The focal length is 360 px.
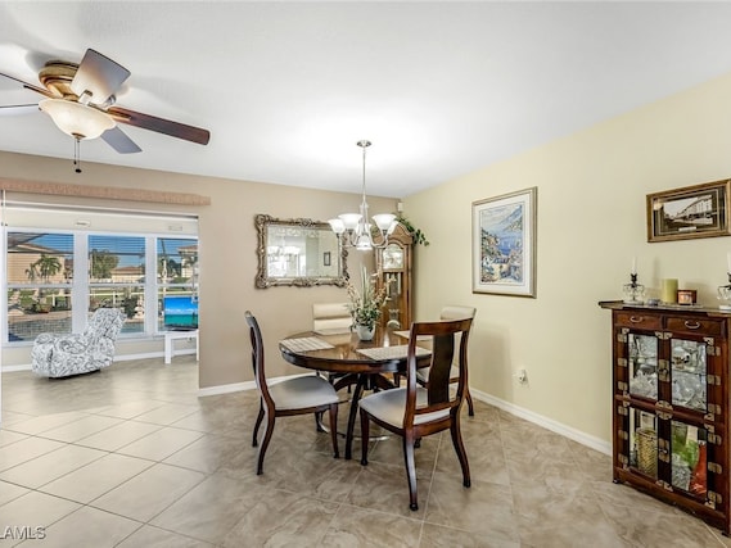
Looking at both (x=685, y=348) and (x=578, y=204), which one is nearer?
(x=685, y=348)

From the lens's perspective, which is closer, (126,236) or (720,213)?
(720,213)

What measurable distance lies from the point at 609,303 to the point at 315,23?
7.52 ft

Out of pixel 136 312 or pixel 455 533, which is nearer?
pixel 455 533

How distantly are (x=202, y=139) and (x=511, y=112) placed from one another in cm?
206

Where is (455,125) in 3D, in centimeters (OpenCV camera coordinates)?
(66, -110, 266)

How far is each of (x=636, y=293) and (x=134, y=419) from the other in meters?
4.19

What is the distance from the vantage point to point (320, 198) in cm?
459

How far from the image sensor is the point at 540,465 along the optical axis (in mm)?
2449

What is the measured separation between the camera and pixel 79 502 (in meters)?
2.09

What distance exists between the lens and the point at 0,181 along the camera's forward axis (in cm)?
312

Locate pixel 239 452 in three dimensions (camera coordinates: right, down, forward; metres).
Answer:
(-0.93, 1.32, 2.68)

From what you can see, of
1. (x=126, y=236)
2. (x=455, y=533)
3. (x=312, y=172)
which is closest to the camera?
(x=455, y=533)

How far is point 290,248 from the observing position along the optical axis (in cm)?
442

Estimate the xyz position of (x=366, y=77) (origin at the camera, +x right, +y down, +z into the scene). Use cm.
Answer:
(1, -110, 202)

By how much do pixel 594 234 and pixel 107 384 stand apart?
550 centimetres

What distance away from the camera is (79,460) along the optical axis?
8.46 ft

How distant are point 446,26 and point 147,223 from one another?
601 centimetres

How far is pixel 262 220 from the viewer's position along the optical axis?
422cm

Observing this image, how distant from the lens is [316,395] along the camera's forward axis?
8.46ft

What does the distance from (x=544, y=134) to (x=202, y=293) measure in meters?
3.62

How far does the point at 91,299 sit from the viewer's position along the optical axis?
5788 millimetres

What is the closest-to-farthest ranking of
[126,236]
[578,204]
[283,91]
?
[283,91], [578,204], [126,236]
